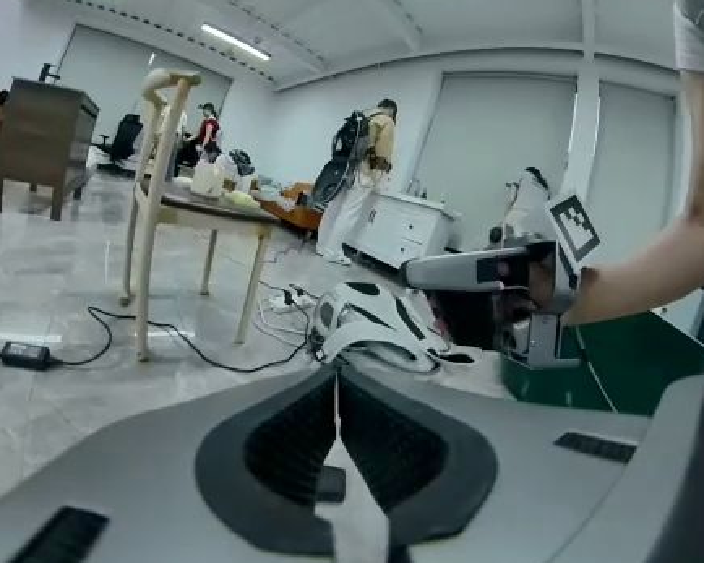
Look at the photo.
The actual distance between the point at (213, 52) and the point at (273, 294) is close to 18.0 feet.
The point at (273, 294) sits 3.8 feet from the camera.
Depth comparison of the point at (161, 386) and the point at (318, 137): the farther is the point at (318, 137).
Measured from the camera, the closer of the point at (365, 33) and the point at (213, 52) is the point at (365, 33).
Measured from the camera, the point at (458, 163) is 7.8 feet away.
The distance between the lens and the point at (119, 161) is 9.6 feet.
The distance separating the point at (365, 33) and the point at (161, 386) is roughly 13.4 feet.
